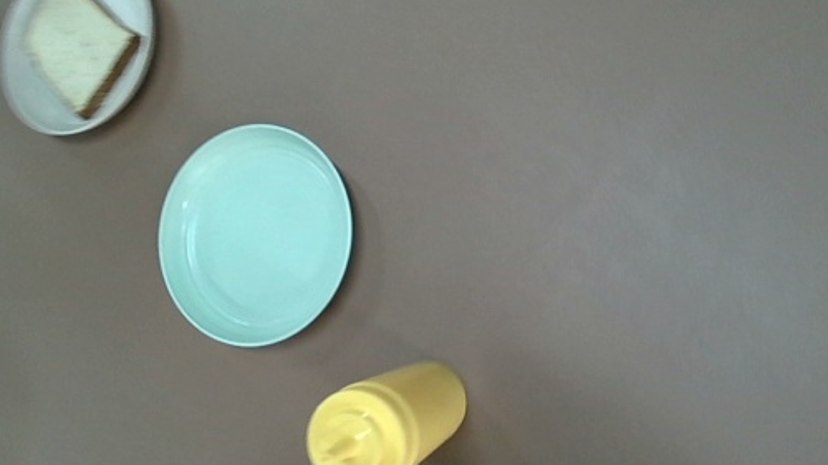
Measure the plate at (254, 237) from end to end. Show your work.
True size ≈ 19.7 cm
Edges: (255, 124), (255, 345)
Size in pixels = 345 − 124 = 221 px
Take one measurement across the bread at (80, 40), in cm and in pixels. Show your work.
True size ≈ 10.2 cm
Edges: (47, 81), (106, 10)
Size in pixels = √((106 − 47)² + (81 − 10)²) = 92 px
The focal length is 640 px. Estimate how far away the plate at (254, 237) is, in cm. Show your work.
Depth = focal length × true size / size in pixels = 640 × 19.7 / 221 = 57.0 cm
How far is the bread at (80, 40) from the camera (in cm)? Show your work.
Depth = focal length × true size / size in pixels = 640 × 10.2 / 92 = 71.0 cm
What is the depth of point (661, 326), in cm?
46.7
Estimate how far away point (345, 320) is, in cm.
55.8
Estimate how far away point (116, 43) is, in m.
0.651
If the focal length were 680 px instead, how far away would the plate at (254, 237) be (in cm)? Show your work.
Depth = focal length × true size / size in pixels = 680 × 19.7 / 221 = 60.6 cm
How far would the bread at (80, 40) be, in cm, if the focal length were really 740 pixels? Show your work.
Depth = focal length × true size / size in pixels = 740 × 10.2 / 92 = 82.0 cm
